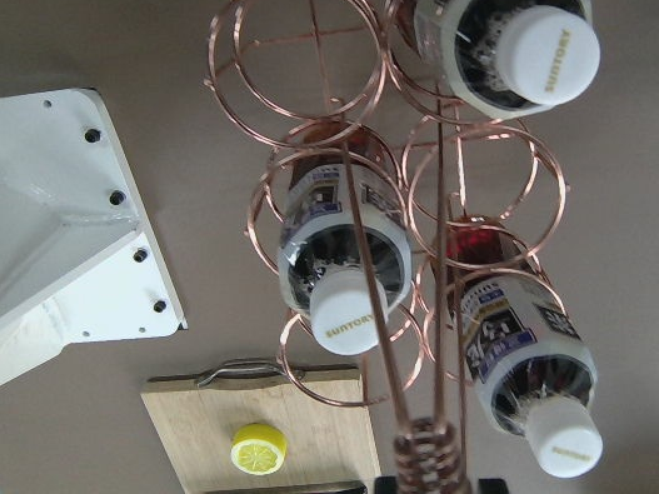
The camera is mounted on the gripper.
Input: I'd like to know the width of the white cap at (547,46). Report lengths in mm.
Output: 38 millimeters.
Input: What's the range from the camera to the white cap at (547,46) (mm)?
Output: 210 millimeters.
